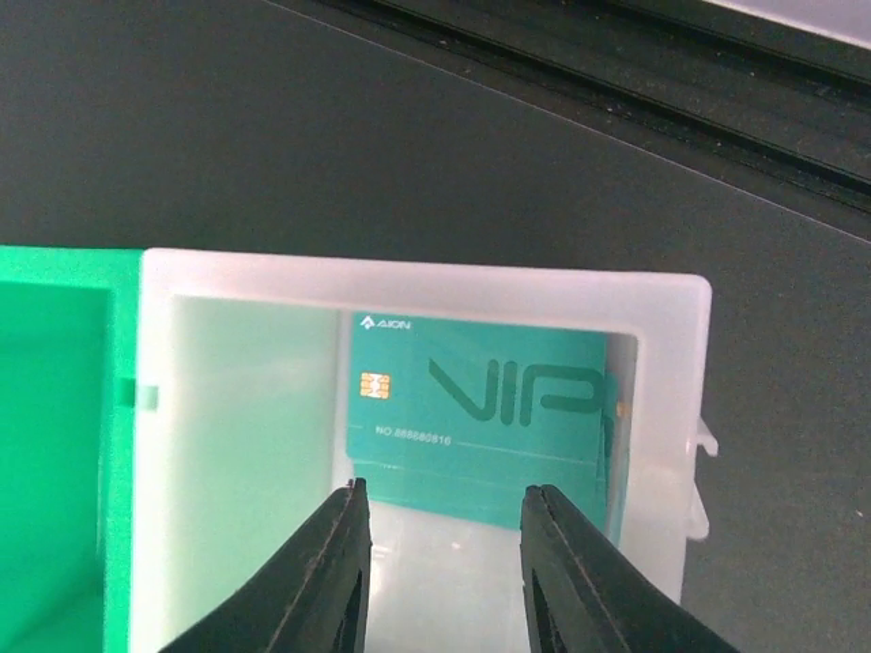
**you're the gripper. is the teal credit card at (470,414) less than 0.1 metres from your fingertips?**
yes

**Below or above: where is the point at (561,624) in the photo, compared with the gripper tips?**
below

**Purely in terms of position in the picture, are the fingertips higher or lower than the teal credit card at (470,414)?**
lower

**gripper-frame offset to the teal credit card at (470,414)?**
0.009 metres to the right; 0.030 metres down; 0.073 metres forward

